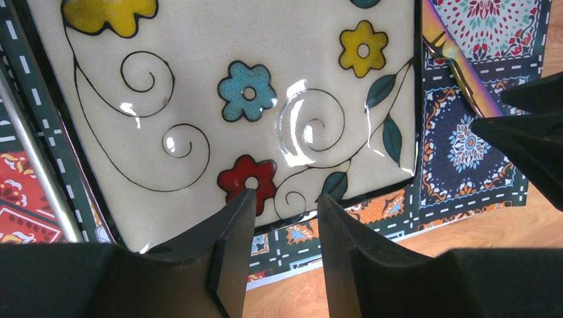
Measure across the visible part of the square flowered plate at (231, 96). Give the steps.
Actual size ≈ 21.5 cm
Edge pixels: (66, 125), (419, 125)
Size in the image = 419 − 66 = 353 px
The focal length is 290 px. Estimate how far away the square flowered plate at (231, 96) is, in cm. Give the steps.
Distance = focal length × actual size ÷ size in the image = 290 × 21.5 ÷ 353 = 17.7 cm
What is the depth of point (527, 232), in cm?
31.0
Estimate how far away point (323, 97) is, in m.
0.186
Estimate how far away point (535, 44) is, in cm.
23.3
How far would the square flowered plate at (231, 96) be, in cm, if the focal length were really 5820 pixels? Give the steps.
Distance = focal length × actual size ÷ size in the image = 5820 × 21.5 ÷ 353 = 354.5 cm
